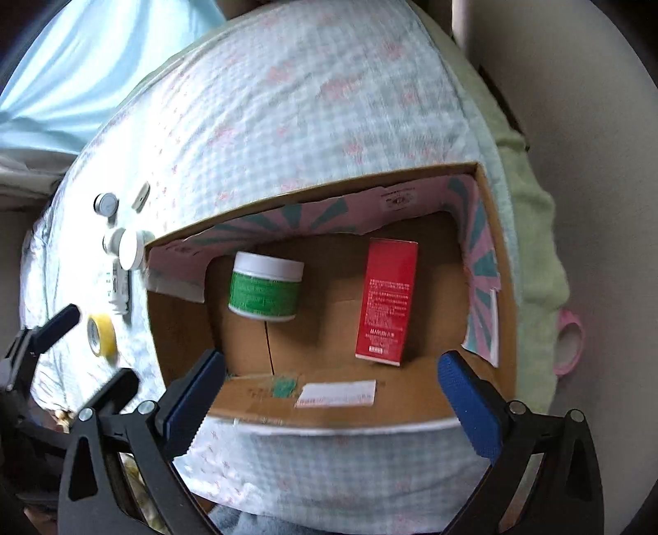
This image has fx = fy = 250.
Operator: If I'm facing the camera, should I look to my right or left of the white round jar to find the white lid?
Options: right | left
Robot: left
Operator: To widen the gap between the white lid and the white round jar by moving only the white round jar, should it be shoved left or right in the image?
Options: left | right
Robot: left
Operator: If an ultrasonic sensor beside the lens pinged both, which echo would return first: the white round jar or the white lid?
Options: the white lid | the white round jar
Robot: the white lid
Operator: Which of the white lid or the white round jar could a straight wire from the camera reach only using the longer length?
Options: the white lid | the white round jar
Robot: the white round jar
